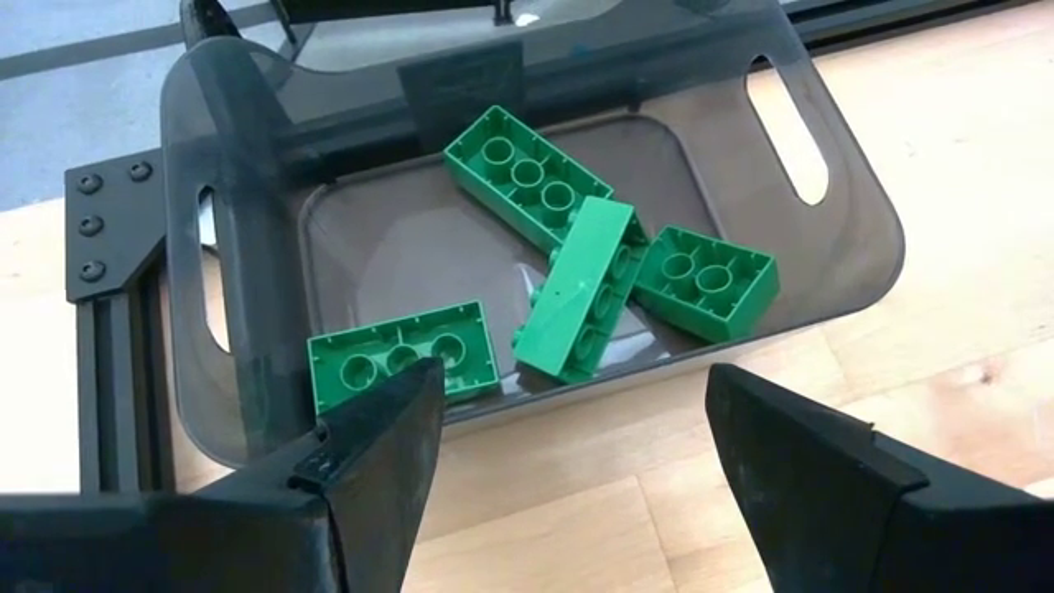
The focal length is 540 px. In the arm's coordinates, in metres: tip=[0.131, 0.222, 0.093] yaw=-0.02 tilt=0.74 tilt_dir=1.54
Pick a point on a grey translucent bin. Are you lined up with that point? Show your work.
Grey translucent bin: pixel (857, 196)
Going straight down, the gripper lands at: (557, 453)
Error right in the image ≈ 0.086 m
Error up in the image ≈ 0.064 m
Image right, in the arm's axes = (cos(yaw), sin(yaw)) = (cos(-0.02), sin(-0.02)) = (1.000, -0.020)
Image up, in the arm's axes = (-sin(yaw), cos(yaw)) = (0.020, 1.000)
Move = error right · image right + error up · image up = 0.086 · (1.000, -0.020) + 0.064 · (0.020, 1.000) = (0.087, 0.062) m
Goal = tip + move = (0.131, 0.222) + (0.087, 0.062) = (0.218, 0.284) m
Length of the move = √(0.087² + 0.062²) = 0.107 m
Lined up (within 0.02 m)? 0.107 ≥ 0.02, so no
